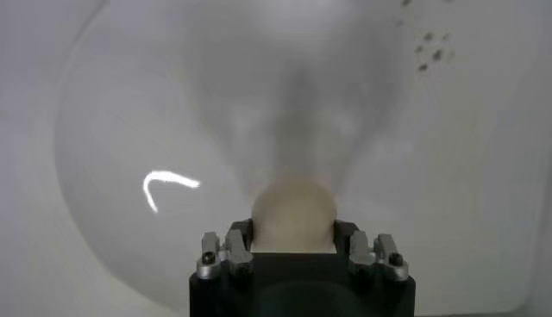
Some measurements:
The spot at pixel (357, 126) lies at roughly 27.9cm from the camera.
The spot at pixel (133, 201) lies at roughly 26.4cm from the camera.
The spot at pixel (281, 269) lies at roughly 15.5cm from the camera.
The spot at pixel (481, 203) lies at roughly 31.7cm from the camera.
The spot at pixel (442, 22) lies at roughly 27.7cm from the camera.
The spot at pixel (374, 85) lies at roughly 27.0cm from the camera.
